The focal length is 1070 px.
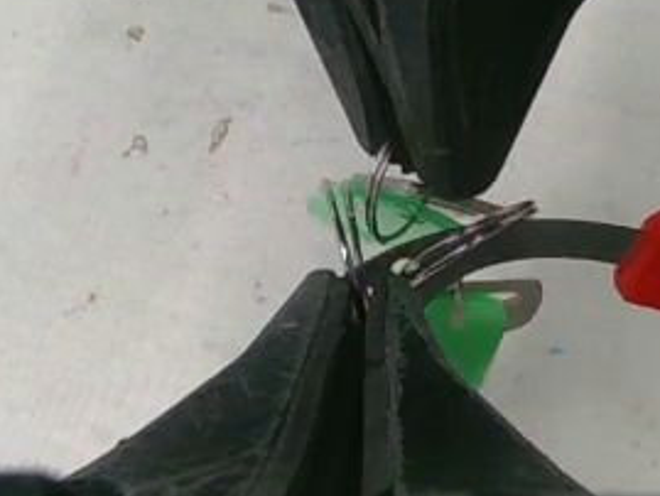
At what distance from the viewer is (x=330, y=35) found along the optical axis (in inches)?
5.09

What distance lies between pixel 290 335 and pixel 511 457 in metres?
0.04

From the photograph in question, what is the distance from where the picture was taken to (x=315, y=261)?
0.919 feet

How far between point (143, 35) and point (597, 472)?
17.7 cm

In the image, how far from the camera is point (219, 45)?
1.011 feet

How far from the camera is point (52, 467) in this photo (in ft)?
0.90

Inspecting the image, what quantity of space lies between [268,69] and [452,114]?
7.16 inches

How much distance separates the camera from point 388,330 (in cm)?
11.8

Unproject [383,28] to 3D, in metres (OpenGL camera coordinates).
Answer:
(0.006, 0.025, -0.121)

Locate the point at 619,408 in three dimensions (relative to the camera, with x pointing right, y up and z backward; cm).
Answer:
(6.9, -3.8, -25.2)

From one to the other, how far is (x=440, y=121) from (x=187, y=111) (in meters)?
0.18

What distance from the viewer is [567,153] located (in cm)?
27.6

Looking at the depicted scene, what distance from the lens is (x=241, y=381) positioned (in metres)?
0.10

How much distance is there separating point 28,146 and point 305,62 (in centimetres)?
8.3

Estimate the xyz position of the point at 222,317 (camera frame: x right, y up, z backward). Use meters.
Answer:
(-0.027, -0.018, -0.280)

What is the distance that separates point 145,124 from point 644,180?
0.455 feet

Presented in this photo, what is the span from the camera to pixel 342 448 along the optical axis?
115 mm

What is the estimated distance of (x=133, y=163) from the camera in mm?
301
